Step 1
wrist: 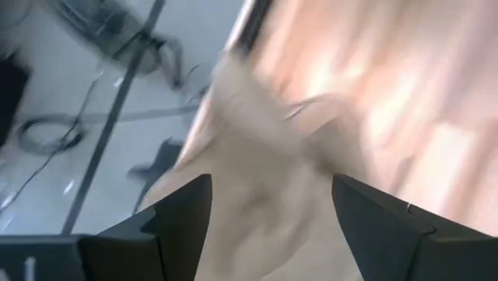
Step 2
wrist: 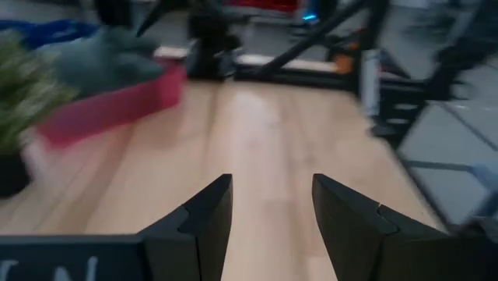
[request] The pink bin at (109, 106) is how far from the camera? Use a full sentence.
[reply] In this image, the depth of the pink bin at (109, 106) is roughly 406 millimeters.
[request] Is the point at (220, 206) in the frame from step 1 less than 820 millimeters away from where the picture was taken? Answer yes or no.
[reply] Yes.
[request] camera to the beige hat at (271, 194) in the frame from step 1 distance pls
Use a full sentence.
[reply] By my estimate, the beige hat at (271, 194) in the frame from step 1 is 331 millimeters from the camera.
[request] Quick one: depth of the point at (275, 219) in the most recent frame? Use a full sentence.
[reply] The camera is separated from the point at (275, 219) in the most recent frame by 316 millimeters.
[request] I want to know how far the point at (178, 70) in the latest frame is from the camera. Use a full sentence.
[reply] The depth of the point at (178, 70) in the latest frame is 476 millimeters.
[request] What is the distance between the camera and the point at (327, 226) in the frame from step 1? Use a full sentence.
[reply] Along the camera's viewing axis, the point at (327, 226) in the frame from step 1 is 308 millimeters out.
